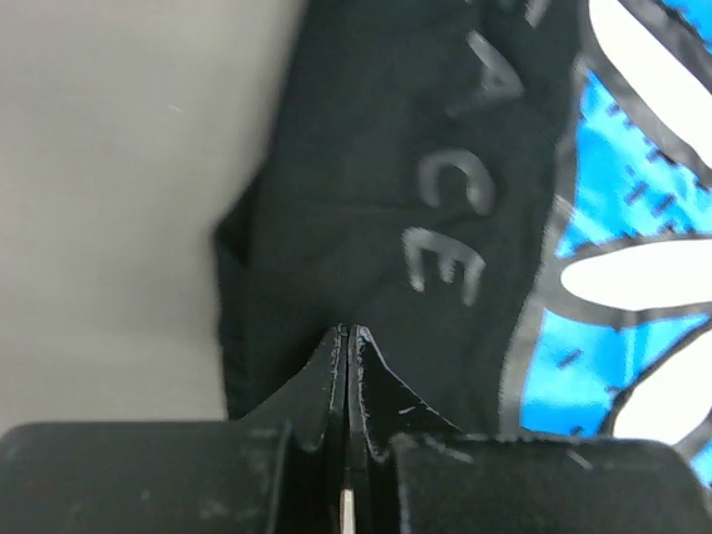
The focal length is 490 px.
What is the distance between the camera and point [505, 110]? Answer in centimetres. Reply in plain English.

It's roughly 15.6 cm from the lens.

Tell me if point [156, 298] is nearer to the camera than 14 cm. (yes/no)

No.

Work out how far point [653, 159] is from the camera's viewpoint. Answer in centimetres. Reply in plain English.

I'd estimate 16.4 cm.

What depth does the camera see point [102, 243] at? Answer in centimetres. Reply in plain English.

It's roughly 16.8 cm from the lens.

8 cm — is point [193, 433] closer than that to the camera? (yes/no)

Yes.

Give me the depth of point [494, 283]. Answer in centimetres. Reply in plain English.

Depth: 15.8 cm.

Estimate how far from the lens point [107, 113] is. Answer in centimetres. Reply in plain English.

I'd say 16.4 cm.

